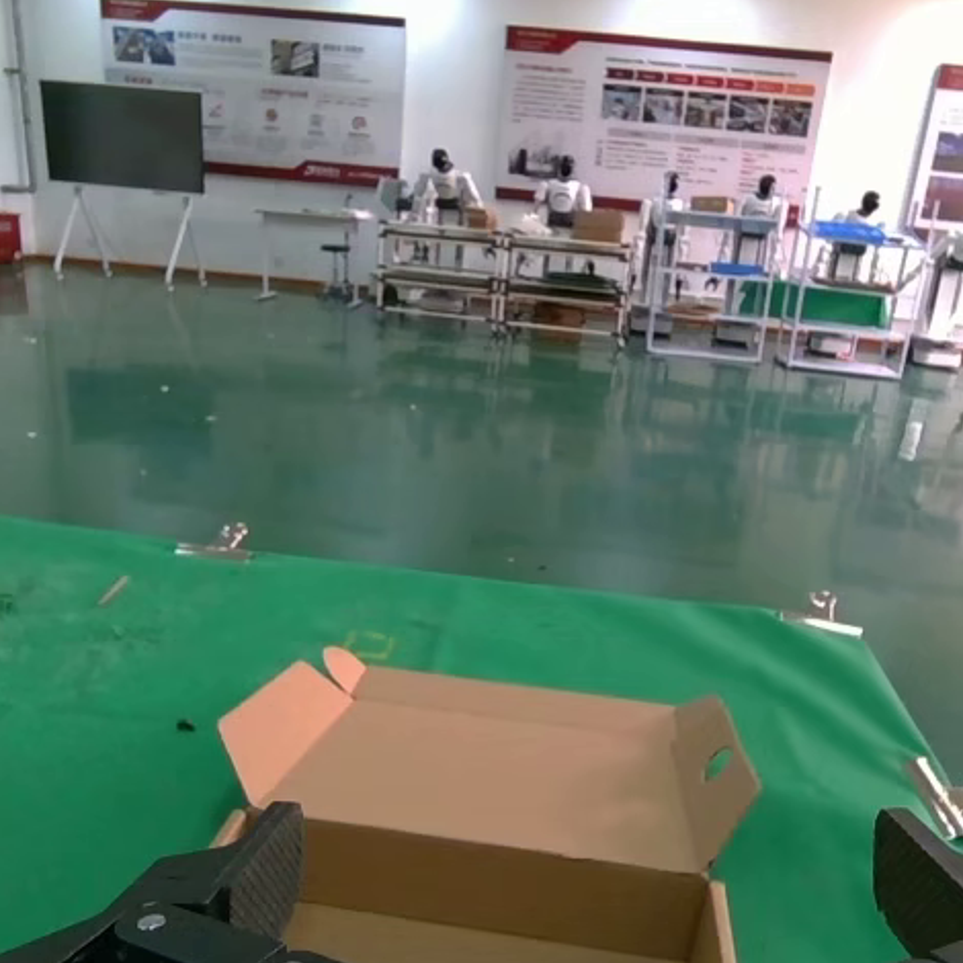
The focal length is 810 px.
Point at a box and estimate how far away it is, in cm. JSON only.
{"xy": [494, 796], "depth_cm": 48.7}
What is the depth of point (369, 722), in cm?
54.6
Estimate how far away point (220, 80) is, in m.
5.751
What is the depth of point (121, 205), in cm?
603.7
